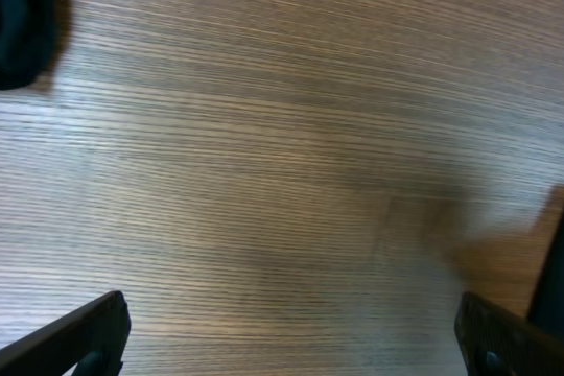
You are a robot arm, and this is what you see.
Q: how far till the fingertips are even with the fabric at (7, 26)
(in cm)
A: About 7.6 cm.
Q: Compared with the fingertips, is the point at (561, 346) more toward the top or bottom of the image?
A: The point at (561, 346) is closer to the bottom edge than the fingertips.
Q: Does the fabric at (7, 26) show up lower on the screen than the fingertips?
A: No.
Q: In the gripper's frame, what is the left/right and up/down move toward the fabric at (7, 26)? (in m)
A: It's 0.112 m to the left and 0.072 m up.
